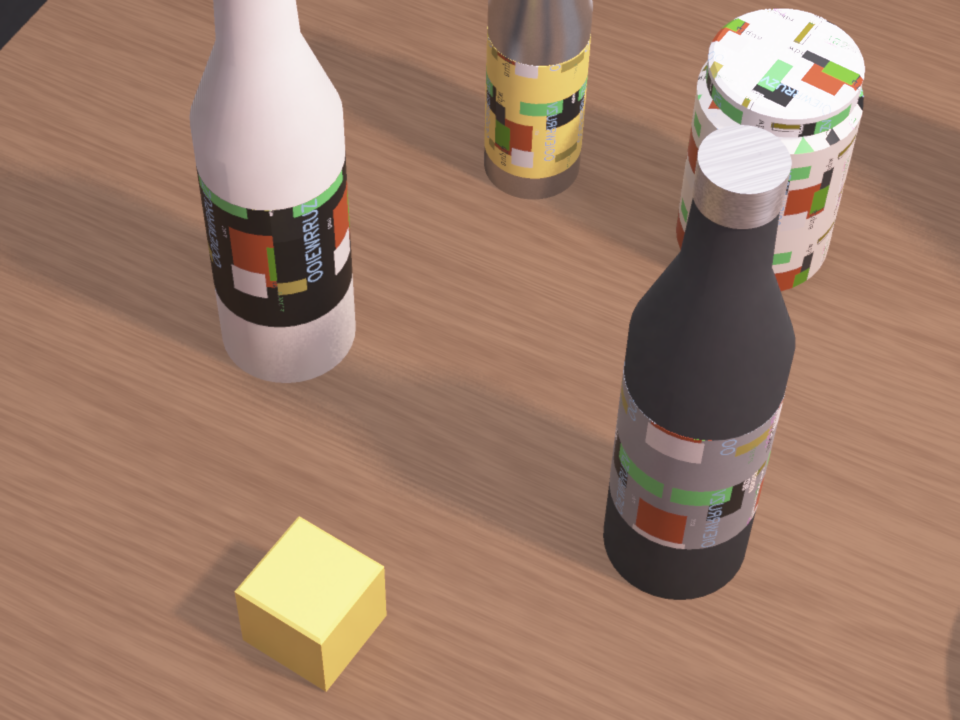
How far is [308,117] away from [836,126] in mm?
226

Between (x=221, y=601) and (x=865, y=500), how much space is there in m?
0.273

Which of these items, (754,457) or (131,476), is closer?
(754,457)

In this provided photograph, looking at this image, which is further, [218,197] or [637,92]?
[637,92]

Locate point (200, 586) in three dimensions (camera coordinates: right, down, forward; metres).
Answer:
(-0.114, 0.093, 0.781)

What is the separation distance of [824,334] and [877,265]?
0.050 meters

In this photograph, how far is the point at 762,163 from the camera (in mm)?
612

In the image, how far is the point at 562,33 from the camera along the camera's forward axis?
0.828 metres

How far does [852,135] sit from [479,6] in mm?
255

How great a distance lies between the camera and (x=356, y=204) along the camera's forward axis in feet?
2.973

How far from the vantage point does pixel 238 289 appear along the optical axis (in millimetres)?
797

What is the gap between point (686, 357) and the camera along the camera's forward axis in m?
0.663

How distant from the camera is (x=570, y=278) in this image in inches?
34.69

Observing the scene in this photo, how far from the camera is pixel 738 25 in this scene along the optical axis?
0.813m

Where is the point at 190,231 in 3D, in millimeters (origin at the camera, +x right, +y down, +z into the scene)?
(-136, -60, 895)

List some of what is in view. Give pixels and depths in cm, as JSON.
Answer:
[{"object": "jar", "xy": [794, 102], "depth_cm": 78.6}, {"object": "bottle", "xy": [704, 380], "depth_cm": 66.5}]

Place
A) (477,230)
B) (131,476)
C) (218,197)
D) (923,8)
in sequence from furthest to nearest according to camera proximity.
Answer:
(923,8) → (477,230) → (131,476) → (218,197)

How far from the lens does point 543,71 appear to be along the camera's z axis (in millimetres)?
842
